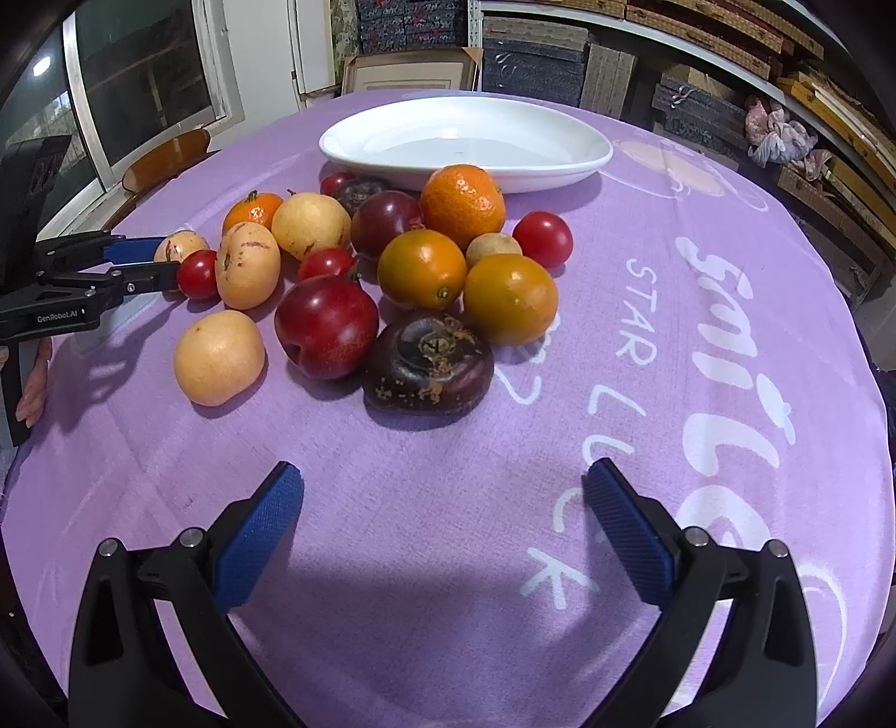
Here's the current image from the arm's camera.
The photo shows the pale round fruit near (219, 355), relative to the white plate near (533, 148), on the left.
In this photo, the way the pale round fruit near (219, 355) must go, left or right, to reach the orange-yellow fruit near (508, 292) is right.
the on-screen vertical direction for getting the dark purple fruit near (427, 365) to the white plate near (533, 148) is up
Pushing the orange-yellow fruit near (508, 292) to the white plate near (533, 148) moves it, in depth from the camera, farther
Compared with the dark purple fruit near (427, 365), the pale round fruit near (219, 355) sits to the left in the photo.
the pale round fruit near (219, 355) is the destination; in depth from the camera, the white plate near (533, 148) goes closer
